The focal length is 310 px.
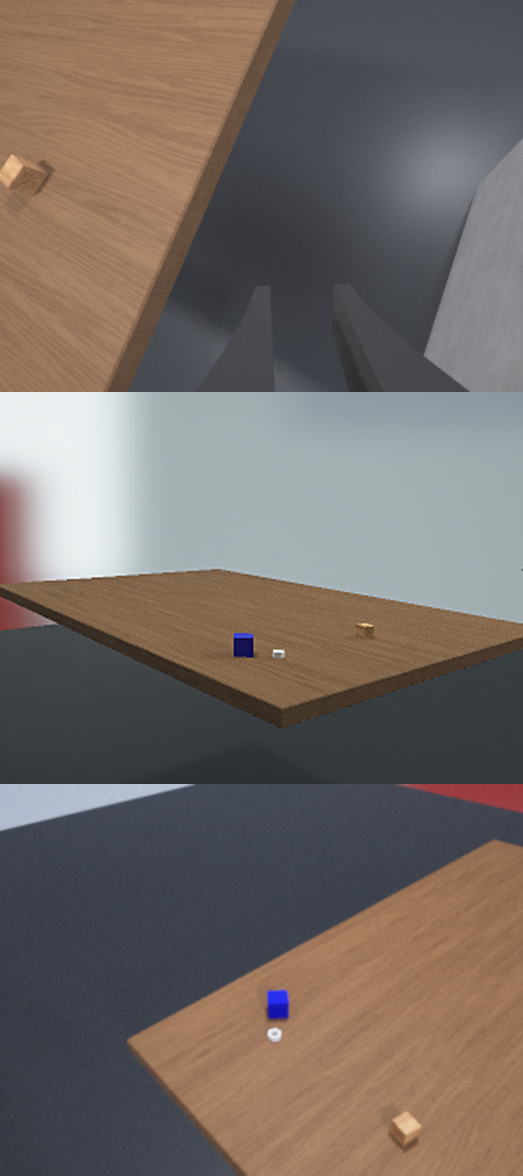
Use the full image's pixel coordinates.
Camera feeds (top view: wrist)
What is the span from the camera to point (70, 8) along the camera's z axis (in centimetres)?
39.3

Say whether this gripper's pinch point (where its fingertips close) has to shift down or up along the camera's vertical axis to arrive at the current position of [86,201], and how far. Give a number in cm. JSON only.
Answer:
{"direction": "up", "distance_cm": 2.6}

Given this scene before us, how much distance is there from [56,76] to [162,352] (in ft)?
3.815

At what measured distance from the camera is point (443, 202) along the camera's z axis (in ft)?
3.362

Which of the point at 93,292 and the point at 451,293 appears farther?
the point at 451,293

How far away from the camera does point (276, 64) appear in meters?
1.405

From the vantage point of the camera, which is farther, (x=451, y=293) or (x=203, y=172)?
(x=451, y=293)

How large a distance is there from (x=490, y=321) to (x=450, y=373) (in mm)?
189

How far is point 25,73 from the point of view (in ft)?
1.277

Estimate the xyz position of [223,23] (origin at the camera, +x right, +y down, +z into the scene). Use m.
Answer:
(-0.036, -0.162, 0.292)

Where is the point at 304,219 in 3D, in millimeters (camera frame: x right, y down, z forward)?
(161, 88, 1173)

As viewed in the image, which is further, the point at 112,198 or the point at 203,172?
the point at 112,198

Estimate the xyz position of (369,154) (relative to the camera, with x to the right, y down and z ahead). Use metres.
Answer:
(0.399, -0.152, 1.151)

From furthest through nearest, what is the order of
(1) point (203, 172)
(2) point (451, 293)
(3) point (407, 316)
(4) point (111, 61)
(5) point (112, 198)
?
1. (3) point (407, 316)
2. (2) point (451, 293)
3. (4) point (111, 61)
4. (5) point (112, 198)
5. (1) point (203, 172)

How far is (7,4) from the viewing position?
45.6cm

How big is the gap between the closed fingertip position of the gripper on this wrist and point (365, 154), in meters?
1.148

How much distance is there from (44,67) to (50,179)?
0.157m

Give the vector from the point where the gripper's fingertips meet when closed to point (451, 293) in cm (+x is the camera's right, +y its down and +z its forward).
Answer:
(50.7, 23.5, 76.3)

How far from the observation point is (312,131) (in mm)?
1257

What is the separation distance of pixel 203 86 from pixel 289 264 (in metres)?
0.949

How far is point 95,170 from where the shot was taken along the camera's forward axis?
0.986ft

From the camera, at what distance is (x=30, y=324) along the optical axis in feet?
0.913

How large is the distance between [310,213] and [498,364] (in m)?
0.772

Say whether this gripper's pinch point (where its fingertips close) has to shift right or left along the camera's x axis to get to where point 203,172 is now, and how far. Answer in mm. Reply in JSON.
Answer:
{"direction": "left", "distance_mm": 59}

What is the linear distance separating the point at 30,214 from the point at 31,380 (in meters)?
0.151

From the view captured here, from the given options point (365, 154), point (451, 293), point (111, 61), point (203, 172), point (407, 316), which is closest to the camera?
point (203, 172)

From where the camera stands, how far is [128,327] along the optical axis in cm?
24.2
